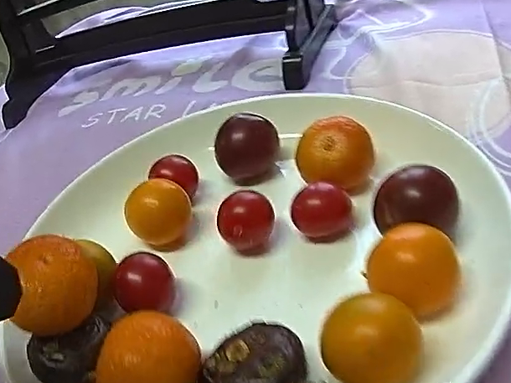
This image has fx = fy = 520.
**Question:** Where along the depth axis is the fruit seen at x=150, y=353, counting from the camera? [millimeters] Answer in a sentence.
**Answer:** The fruit seen at x=150, y=353 has a depth from the camera of 173mm.

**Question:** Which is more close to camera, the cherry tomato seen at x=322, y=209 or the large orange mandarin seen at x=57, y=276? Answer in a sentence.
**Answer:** In this photo, of the cherry tomato seen at x=322, y=209 and the large orange mandarin seen at x=57, y=276, the one closer to the camera is the large orange mandarin.

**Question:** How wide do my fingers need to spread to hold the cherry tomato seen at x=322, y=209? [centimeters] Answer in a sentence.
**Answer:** To grasp the cherry tomato seen at x=322, y=209, the gripper must open about 3.0cm.

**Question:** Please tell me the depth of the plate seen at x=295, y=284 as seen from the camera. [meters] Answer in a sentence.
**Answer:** The camera sees the plate seen at x=295, y=284 at a depth of 0.245m.

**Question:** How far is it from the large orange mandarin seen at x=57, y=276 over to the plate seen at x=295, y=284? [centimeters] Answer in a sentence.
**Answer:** The distance separating the large orange mandarin seen at x=57, y=276 and the plate seen at x=295, y=284 is roughly 10.9cm.

